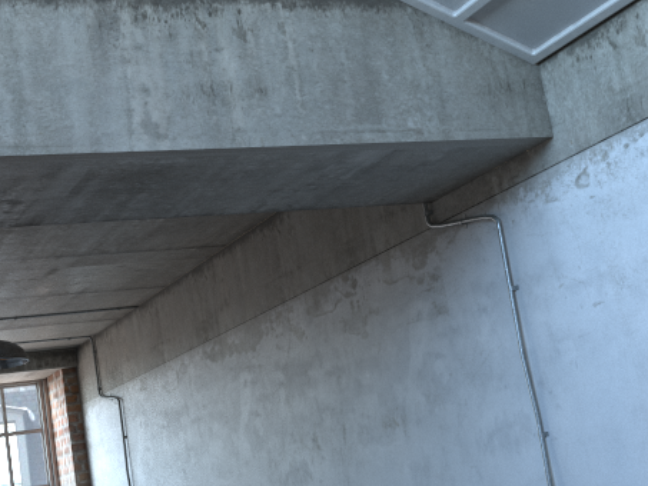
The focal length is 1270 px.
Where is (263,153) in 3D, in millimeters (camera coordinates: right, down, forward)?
(-250, -370, 5243)

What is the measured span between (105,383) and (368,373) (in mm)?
5338

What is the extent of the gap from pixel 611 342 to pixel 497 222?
0.92m

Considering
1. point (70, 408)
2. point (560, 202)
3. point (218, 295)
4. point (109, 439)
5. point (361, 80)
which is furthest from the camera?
point (70, 408)

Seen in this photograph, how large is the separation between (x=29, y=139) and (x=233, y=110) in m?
0.86

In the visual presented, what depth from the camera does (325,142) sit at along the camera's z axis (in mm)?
5272

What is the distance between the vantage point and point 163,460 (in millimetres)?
10816

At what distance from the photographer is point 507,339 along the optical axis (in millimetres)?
6217

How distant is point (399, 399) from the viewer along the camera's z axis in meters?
7.17

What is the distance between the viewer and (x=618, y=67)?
5.38 meters

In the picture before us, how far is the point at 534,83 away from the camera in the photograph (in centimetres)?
582

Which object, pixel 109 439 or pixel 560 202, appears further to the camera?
pixel 109 439

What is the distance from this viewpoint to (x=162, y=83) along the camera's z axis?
16.4ft

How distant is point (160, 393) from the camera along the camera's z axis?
35.3 ft

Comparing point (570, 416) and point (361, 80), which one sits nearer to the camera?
point (361, 80)

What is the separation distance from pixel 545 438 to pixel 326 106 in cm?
192

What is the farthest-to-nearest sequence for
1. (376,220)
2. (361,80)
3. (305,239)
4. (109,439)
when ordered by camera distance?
(109,439) > (305,239) > (376,220) > (361,80)

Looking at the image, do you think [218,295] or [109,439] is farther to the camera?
[109,439]

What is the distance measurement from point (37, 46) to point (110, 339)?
7389 millimetres

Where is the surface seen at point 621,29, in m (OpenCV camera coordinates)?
(1.23, -0.89, 5.35)

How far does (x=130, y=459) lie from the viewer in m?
11.6

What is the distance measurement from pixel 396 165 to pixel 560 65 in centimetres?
84

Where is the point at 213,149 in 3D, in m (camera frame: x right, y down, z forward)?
(-0.44, -0.37, 5.05)
